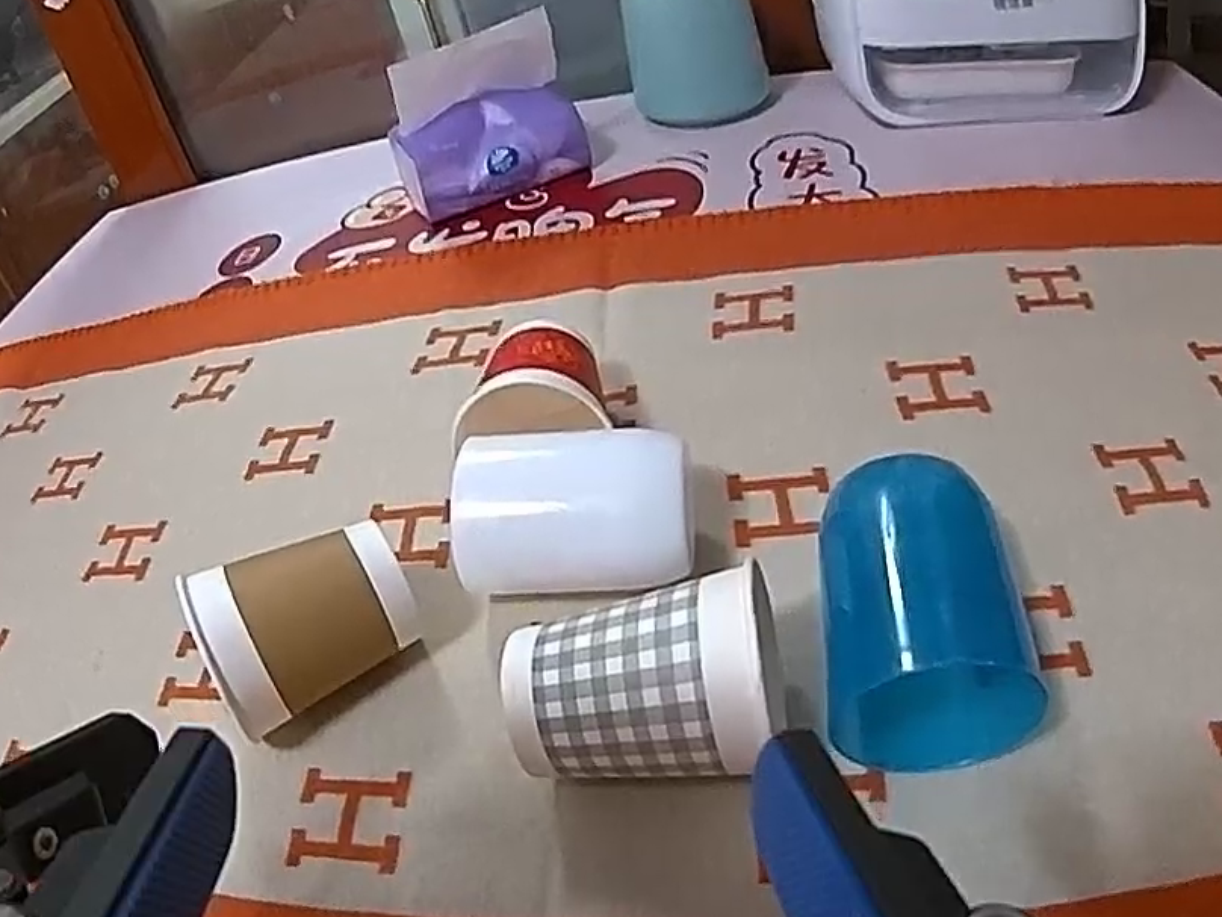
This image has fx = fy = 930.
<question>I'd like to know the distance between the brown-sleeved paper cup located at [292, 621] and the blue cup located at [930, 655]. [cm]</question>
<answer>22.3 centimeters</answer>
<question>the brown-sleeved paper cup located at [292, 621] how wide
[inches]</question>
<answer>3.3 inches</answer>
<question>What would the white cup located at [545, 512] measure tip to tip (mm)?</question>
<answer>92 millimeters</answer>
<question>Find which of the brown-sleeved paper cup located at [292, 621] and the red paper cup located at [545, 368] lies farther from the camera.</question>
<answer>The red paper cup</answer>
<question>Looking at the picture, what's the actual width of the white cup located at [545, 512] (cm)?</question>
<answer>6.2 centimeters</answer>
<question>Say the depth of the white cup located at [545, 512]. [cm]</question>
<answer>35.0 centimeters</answer>
